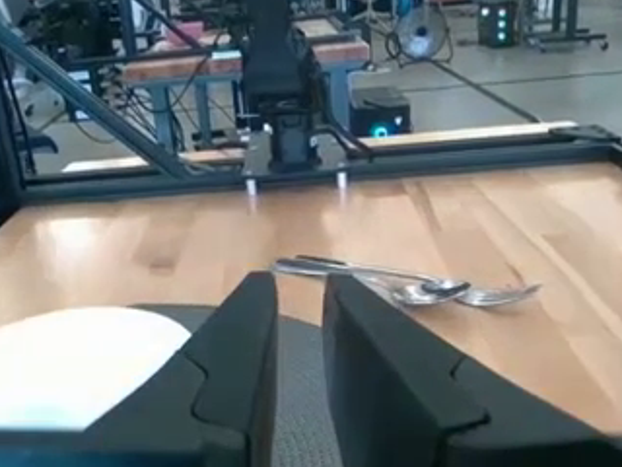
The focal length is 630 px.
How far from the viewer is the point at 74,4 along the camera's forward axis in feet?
7.339

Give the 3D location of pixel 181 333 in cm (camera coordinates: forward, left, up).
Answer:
(37.5, 7.8, -6.0)

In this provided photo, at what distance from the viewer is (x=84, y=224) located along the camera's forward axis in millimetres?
719

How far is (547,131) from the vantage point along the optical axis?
0.882m

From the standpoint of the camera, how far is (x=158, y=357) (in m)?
0.365

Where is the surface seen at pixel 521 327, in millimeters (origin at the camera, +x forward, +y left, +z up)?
(472, -149, -67)

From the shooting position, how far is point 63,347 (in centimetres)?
35.9

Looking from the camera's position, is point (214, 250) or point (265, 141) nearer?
point (214, 250)

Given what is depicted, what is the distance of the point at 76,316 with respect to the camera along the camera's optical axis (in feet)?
1.237

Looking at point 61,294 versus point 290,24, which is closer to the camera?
point 61,294

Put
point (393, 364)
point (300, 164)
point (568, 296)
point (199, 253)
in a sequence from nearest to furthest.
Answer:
point (393, 364) → point (568, 296) → point (199, 253) → point (300, 164)

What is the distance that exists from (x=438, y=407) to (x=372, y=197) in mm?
683

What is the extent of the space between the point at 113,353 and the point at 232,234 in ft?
1.027

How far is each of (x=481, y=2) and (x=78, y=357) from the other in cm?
484.5

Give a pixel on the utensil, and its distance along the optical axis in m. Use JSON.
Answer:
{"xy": [411, 281], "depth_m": 0.539}

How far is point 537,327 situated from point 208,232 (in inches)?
13.67

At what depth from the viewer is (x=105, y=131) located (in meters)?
0.774

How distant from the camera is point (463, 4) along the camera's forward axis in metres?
4.661
